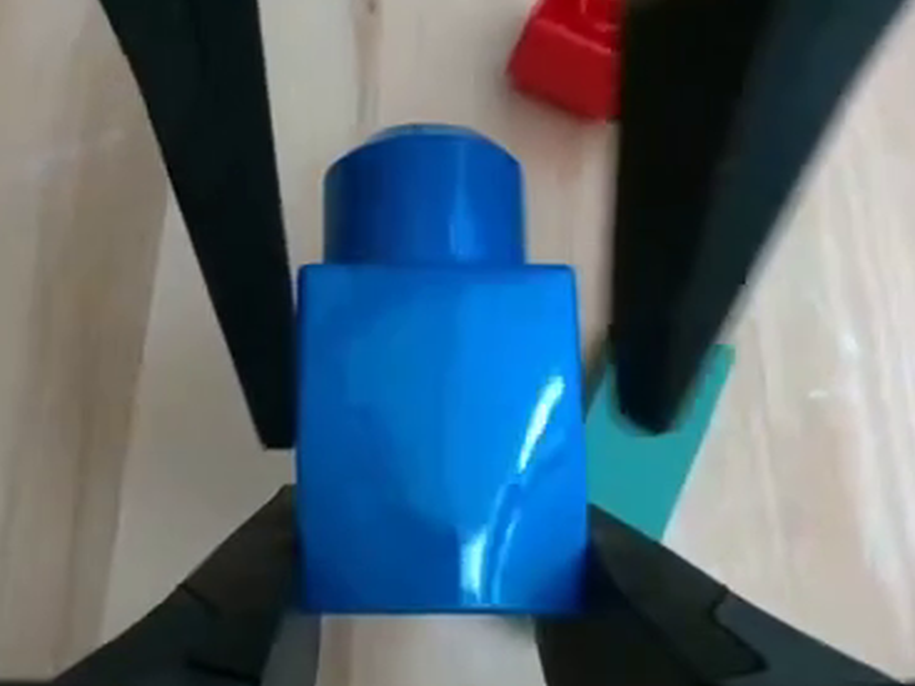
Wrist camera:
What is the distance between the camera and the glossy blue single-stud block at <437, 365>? That's 85 mm.
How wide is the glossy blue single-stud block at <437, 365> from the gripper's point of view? Approximately 30 mm.
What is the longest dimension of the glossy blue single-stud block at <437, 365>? Estimated 53 mm.
